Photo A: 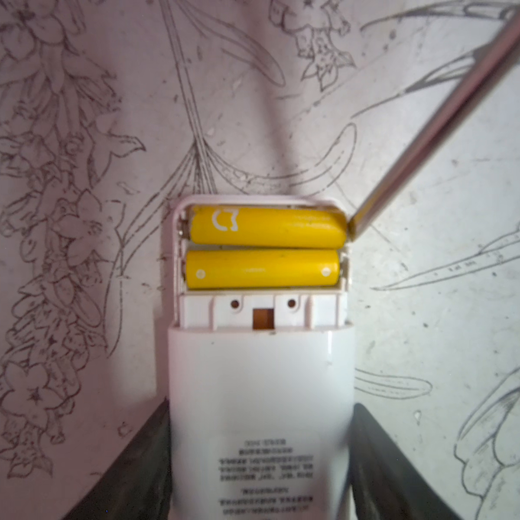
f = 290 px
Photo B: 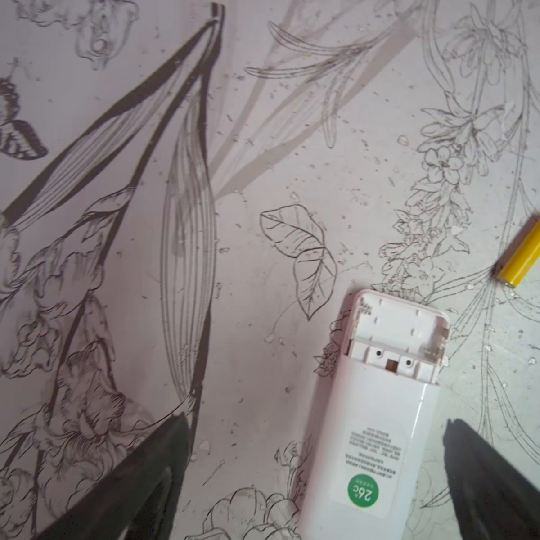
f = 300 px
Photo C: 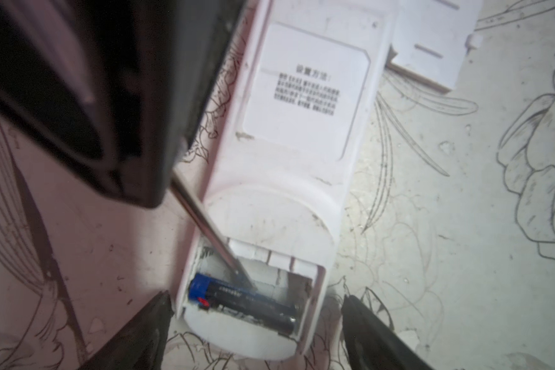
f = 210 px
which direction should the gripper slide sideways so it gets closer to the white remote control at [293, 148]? right
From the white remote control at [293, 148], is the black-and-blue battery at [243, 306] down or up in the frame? down
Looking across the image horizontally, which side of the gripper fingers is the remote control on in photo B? right
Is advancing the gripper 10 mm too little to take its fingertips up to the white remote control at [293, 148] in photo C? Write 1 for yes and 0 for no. 1
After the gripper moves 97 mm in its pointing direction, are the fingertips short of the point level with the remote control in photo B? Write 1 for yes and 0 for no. 0
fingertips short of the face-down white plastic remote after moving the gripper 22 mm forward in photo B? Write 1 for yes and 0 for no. 1
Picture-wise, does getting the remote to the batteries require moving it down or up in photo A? up
